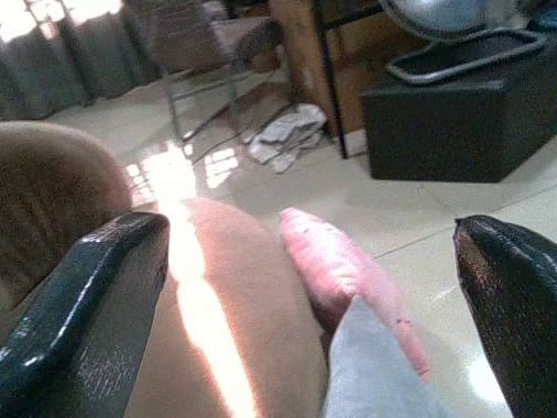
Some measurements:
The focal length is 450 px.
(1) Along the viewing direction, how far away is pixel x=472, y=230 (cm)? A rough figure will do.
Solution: roughly 10 centimeters
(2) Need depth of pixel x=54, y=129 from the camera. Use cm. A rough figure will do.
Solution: roughly 85 centimeters
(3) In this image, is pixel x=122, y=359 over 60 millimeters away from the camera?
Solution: yep
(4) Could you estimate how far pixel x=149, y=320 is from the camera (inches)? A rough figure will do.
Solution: roughly 4 inches
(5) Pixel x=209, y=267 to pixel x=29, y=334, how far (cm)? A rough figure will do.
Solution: roughly 64 centimeters
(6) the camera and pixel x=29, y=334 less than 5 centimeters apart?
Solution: nope
